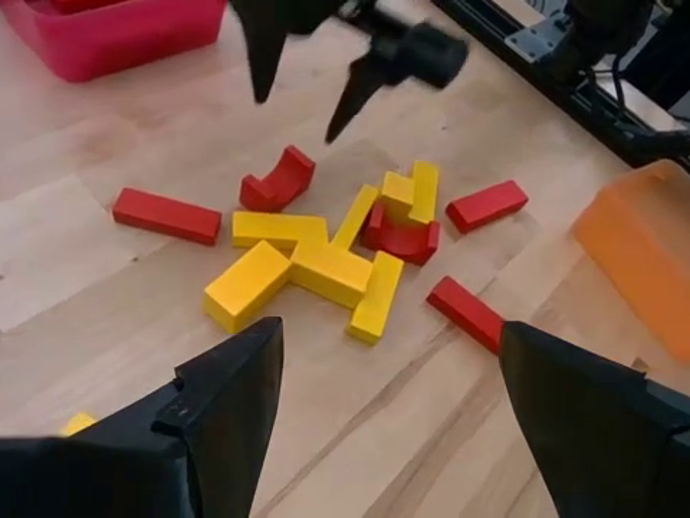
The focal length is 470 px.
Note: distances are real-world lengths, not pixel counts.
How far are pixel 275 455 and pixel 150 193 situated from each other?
0.212 m

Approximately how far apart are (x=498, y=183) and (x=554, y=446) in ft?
1.391

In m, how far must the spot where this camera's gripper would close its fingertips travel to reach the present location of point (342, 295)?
0.246

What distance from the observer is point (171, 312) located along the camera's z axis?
327 mm

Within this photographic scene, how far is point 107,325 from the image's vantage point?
311 millimetres

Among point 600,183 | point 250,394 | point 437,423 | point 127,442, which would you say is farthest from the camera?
point 600,183

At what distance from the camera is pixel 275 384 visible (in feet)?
0.320

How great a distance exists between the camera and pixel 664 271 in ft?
1.369

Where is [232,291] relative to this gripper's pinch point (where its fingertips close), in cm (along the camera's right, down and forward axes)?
(-8.8, 0.2, 21.0)

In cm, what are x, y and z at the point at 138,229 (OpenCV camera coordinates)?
(-15.7, -2.2, 35.3)

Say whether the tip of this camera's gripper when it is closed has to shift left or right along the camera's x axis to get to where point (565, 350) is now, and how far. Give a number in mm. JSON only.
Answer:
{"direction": "right", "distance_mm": 30}

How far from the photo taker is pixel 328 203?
417mm

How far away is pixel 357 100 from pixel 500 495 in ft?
0.947

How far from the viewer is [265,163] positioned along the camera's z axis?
0.421 m

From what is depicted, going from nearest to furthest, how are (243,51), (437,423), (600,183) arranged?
(437,423) → (243,51) → (600,183)

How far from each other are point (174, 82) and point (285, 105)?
10.6 cm

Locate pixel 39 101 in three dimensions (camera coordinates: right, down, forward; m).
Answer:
(-0.256, -0.132, 0.388)

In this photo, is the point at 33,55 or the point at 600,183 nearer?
the point at 33,55

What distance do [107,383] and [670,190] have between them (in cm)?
54.4

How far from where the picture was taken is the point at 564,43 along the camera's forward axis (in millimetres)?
578

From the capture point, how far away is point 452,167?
48.8 cm

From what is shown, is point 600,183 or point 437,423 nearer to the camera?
point 437,423

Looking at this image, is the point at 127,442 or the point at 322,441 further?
the point at 322,441

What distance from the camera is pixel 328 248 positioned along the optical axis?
1.172 feet

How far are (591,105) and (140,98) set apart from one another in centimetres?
53.1

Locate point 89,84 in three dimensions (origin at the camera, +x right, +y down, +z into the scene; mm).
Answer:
(-227, -155, 413)

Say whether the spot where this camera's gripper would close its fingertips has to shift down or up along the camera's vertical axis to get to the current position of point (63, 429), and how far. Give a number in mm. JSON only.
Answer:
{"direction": "down", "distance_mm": 81}
